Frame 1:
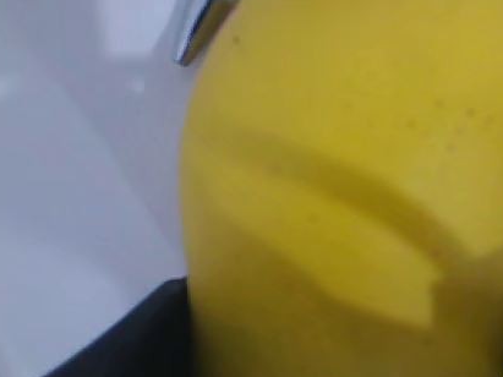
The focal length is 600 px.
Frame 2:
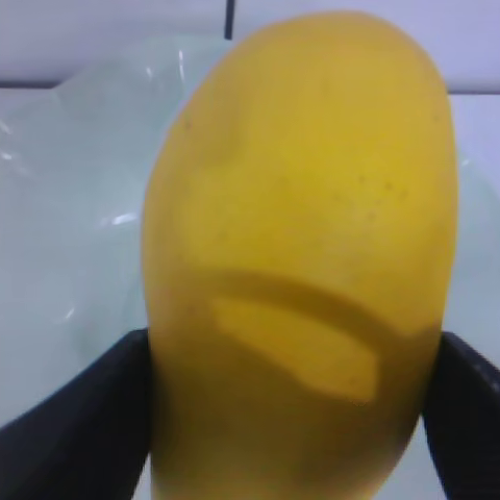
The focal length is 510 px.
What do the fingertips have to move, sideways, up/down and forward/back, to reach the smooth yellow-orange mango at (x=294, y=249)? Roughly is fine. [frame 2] Right 0 cm, then up 4 cm, then back 3 cm.
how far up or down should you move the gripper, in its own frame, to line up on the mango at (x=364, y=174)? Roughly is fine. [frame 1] Up 4 cm.
